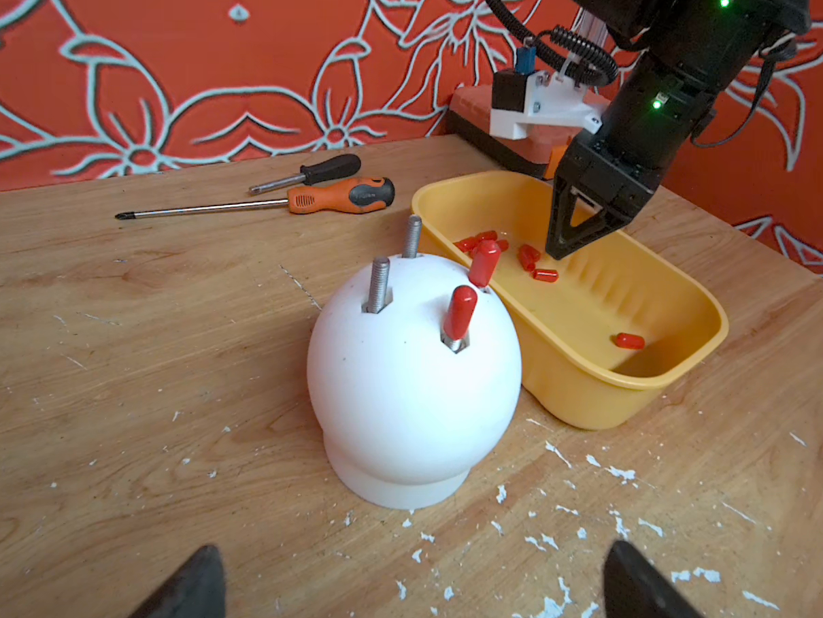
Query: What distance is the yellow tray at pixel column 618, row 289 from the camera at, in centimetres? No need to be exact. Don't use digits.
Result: forty-two centimetres
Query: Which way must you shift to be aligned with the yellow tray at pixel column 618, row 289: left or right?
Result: right
